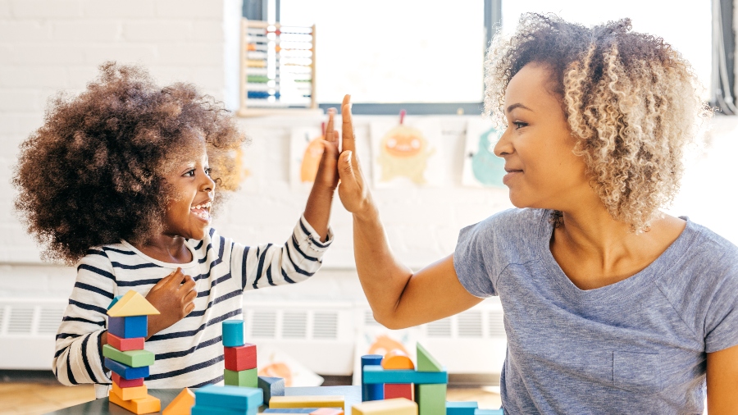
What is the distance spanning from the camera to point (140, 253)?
115 centimetres

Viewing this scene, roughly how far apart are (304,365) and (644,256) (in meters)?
1.60

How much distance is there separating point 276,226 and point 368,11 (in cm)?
93

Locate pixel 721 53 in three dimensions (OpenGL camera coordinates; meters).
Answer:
(1.37, 0.60, -2.46)

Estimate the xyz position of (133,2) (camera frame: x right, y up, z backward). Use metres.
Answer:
(-0.86, 0.74, -2.30)

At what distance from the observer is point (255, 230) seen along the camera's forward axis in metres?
2.38

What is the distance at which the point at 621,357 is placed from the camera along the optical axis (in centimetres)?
83

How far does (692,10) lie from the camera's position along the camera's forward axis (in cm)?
249

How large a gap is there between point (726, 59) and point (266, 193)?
6.14 ft

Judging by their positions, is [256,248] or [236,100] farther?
[236,100]

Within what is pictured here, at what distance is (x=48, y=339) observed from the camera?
2.29m

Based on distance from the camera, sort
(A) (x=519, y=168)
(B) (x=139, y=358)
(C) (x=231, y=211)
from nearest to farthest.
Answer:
(B) (x=139, y=358) < (A) (x=519, y=168) < (C) (x=231, y=211)

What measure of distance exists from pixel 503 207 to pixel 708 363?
1580 mm

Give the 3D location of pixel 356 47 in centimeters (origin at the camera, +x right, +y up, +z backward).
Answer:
(-5, 64, -253)

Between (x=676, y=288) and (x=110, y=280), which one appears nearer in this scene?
(x=676, y=288)

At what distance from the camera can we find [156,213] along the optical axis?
1.17 m

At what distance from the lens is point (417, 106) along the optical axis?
256cm

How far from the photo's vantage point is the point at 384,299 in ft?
3.67

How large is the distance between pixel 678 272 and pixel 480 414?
0.39m

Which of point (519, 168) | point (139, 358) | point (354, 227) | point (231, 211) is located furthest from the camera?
point (231, 211)

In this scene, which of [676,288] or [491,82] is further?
[491,82]

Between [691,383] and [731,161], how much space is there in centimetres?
184

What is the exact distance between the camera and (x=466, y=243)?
1060mm
